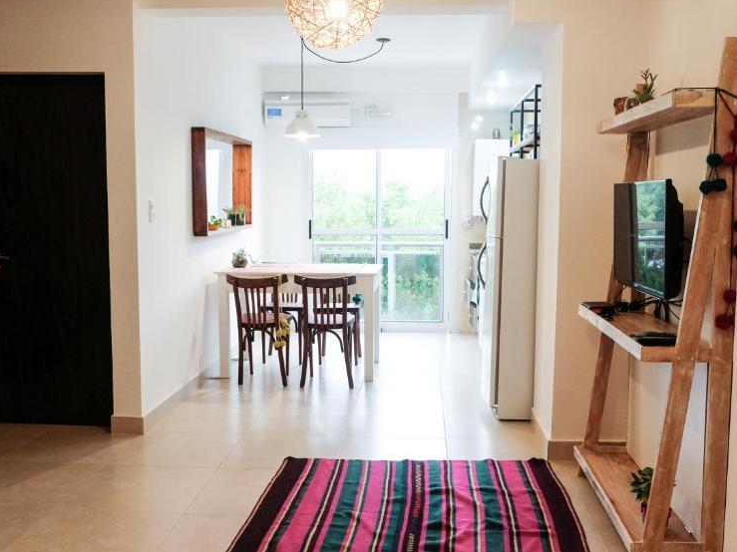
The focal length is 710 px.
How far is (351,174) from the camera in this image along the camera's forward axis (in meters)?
7.64

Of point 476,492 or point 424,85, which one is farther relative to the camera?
point 424,85

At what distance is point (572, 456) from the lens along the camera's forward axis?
12.2 feet

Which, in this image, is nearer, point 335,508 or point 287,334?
point 335,508

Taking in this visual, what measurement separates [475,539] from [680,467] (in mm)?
885

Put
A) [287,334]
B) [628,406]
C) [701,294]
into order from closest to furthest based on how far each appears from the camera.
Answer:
1. [701,294]
2. [628,406]
3. [287,334]

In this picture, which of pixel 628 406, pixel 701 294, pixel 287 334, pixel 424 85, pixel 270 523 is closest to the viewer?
pixel 701 294

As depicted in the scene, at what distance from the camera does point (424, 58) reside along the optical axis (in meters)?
6.69

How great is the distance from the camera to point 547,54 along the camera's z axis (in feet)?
12.7

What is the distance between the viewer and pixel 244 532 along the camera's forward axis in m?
2.88

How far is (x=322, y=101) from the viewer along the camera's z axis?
7.25 metres

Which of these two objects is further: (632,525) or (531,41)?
(531,41)

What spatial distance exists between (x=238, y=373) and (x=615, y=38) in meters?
3.44

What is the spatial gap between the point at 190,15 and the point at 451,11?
4.95 feet

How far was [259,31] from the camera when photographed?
5583 mm

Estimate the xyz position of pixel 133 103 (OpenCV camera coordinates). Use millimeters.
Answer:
(-1308, -962, 3943)

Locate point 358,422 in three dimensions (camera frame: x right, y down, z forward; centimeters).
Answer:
(-6, 90, 433)

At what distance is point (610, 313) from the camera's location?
10.00ft

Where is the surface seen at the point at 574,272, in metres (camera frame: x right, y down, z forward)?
(1.05, -0.02, 3.58)

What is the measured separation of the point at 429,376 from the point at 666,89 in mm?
3044

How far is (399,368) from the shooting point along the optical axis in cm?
583

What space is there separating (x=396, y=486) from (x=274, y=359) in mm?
2968

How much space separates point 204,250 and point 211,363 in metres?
0.91
